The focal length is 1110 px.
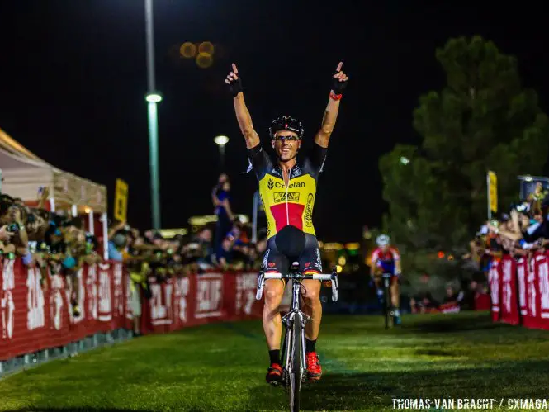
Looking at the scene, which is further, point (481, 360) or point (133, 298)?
point (133, 298)

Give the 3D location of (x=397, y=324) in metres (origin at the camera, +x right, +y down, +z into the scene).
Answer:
(2.77, 2.68, 24.90)

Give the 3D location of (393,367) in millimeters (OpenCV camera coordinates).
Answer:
(1447, 1960, 13464)

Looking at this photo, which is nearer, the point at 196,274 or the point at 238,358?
the point at 238,358

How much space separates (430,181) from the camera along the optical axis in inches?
2053

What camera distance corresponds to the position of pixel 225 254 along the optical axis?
3436cm

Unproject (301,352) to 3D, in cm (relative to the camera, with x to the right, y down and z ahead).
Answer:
(22, 121, 909)

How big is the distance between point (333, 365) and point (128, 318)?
10.4 m

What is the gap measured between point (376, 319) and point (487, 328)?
785 cm

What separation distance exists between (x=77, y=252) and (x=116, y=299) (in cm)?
417

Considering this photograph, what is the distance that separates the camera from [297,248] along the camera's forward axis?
30.4ft

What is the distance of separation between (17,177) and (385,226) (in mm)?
32795

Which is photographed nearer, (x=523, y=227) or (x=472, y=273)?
(x=523, y=227)

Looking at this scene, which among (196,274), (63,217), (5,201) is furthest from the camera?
(196,274)

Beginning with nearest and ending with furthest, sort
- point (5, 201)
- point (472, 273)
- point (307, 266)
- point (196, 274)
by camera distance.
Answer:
point (307, 266)
point (5, 201)
point (196, 274)
point (472, 273)

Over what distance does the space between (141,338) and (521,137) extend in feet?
107

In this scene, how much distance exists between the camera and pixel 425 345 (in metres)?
17.5

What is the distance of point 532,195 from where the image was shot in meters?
21.1

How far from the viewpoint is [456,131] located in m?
52.2

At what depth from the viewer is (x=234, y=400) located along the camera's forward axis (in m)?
10.4

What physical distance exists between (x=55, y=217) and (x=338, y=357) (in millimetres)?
5477

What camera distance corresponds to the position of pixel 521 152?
1993 inches

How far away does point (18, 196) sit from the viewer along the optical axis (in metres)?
23.2
